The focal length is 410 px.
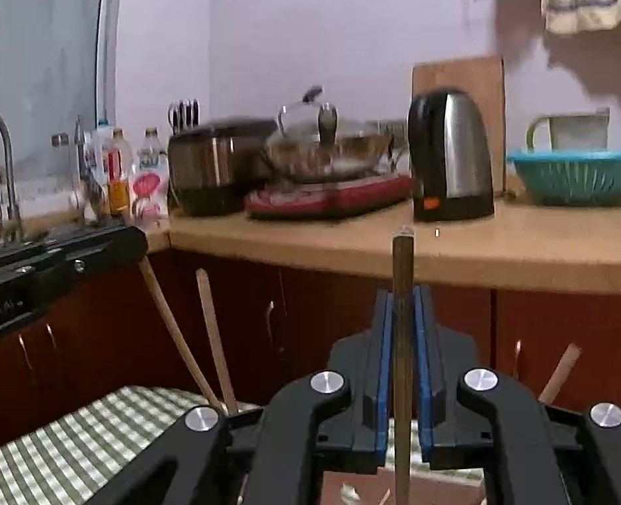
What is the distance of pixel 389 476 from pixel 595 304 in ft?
1.101

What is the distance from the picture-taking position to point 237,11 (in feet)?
4.563

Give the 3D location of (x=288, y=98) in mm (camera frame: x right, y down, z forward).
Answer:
(-88, -515, 1310)

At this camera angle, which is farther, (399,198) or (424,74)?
(424,74)

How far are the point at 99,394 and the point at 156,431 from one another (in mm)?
404

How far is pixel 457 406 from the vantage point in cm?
7.3

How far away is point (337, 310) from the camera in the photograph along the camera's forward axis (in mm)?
636

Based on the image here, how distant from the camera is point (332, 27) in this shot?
3.723ft

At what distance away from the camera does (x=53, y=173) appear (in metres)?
1.221

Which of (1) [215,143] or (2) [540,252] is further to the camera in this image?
(1) [215,143]

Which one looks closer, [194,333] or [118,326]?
[118,326]

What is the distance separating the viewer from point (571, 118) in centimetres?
63.0

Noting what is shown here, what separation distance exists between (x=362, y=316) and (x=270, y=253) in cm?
18.7

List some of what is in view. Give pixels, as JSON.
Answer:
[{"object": "darker chopstick", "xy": [402, 390]}]

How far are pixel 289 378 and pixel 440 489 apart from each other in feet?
1.929

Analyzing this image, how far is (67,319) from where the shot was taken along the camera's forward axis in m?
0.725

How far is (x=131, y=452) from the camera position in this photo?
437 millimetres

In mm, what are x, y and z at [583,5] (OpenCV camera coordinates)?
(576, -538, 613)
